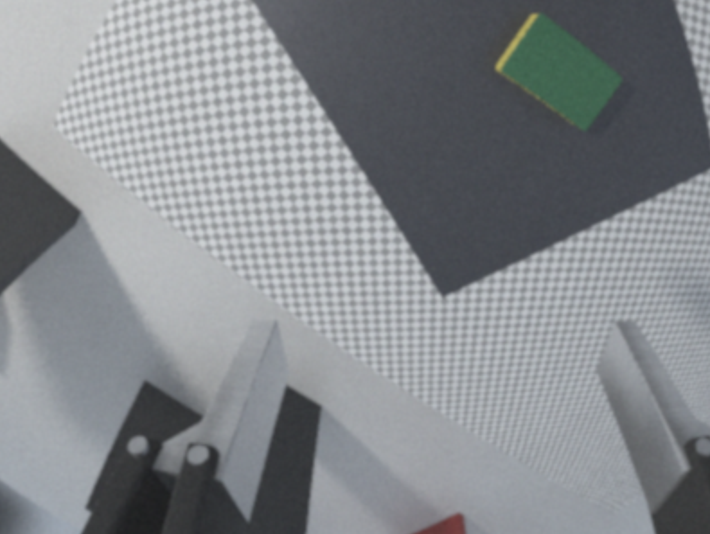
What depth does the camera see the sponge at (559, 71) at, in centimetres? 31.3 centimetres.
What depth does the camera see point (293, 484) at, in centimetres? 139.8 centimetres.
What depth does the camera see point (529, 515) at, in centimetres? 225.9 centimetres.
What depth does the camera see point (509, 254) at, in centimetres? 43.3 centimetres.
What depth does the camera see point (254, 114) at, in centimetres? 38.0 centimetres.
